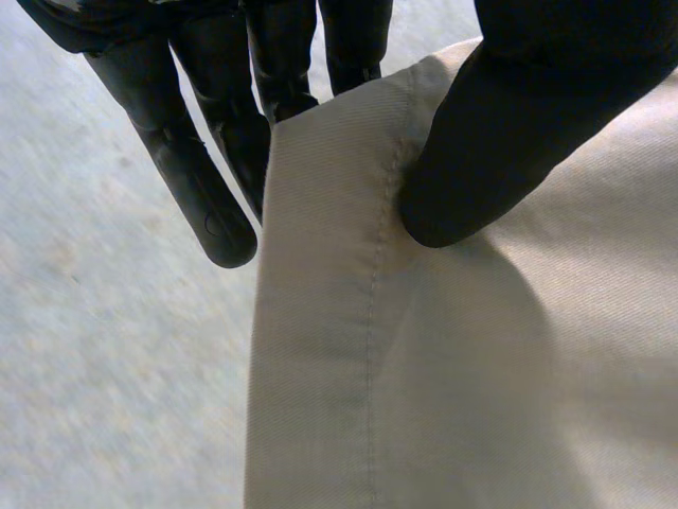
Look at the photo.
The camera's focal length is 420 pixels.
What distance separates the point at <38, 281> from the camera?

497 mm

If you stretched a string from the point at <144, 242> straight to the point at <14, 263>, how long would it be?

145 mm

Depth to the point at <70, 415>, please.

499 mm

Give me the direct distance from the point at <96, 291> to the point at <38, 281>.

64 mm

